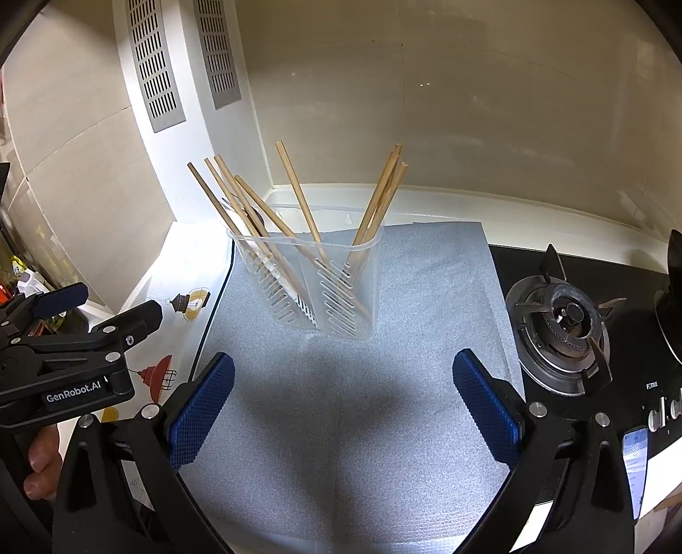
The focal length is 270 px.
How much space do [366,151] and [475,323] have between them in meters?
0.337

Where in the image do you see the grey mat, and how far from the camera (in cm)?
(342,409), 26.3 cm

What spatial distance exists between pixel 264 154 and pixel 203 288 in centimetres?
28.0

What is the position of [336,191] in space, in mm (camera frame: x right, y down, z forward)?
(-9, -165, 505)

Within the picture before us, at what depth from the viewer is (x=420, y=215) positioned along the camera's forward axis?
48.8 cm

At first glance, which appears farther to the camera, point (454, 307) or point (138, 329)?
point (454, 307)

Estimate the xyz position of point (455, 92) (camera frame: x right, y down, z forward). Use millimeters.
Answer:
(180, -294, 325)

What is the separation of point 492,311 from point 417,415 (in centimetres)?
14.5

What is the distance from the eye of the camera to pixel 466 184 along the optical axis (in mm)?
441

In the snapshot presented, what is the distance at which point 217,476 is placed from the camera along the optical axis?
0.685 ft

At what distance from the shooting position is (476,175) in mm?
422

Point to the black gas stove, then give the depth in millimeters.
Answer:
[562,318], 258 millimeters

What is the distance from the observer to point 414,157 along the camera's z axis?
42.9 cm

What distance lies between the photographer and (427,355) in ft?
0.957

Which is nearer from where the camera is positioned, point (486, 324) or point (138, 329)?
point (138, 329)

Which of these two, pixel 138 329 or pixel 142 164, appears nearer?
pixel 138 329

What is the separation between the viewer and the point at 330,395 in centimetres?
27.6

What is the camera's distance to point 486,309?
28.4cm

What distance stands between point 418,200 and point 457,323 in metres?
0.268
